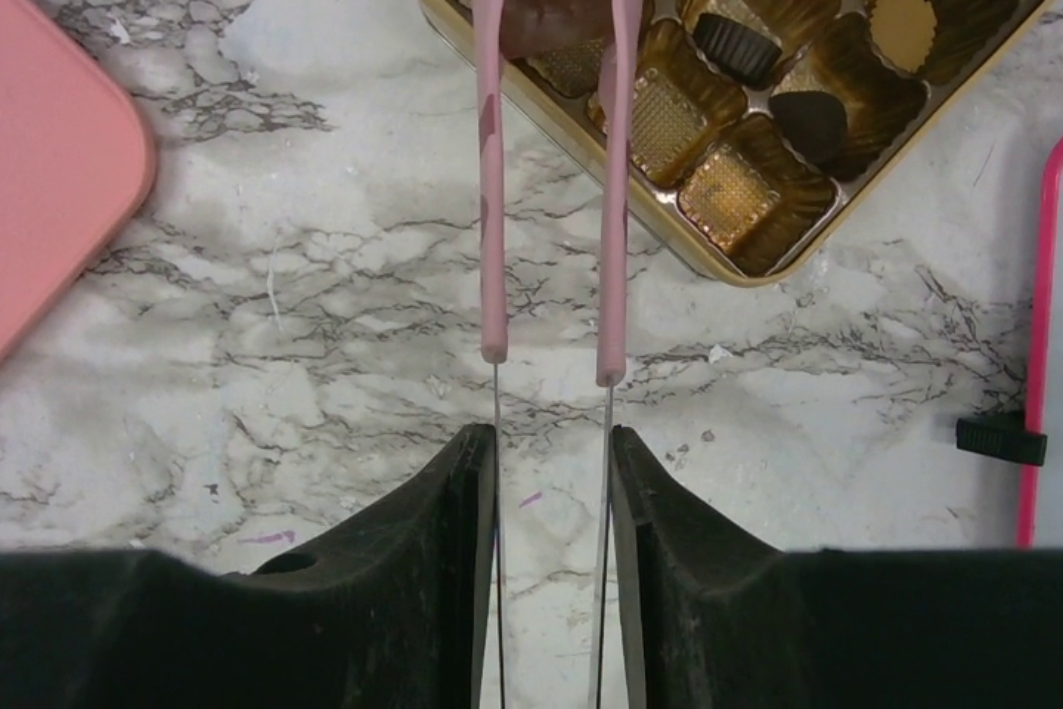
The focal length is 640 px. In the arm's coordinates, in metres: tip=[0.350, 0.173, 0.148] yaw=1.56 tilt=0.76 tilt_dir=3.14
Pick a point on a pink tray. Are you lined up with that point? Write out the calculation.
Pink tray: pixel (49, 139)
Where the gripper would land, going straight down: (567, 368)
Gap right in the image ≈ -0.213 m
Gap up in the image ≈ 0.098 m
Image right, in the arm's axes = (cos(yaw), sin(yaw)) = (cos(1.56), sin(1.56)) = (0.011, 1.000)
Image up, in the arm's axes = (-sin(yaw), cos(yaw)) = (-1.000, 0.011)
Move = gap right × image right + gap up × image up = -0.213 × (0.011, 1.000) + 0.098 × (-1.000, 0.011) = (-0.100, -0.212) m
Goal = tip + move = (0.350, 0.173) + (-0.100, -0.212) = (0.250, -0.039) m
Length of the move = √((-0.100)² + (-0.212)²) = 0.234 m
Lined up (within 0.02 m)? 0.234 ≥ 0.02, so no
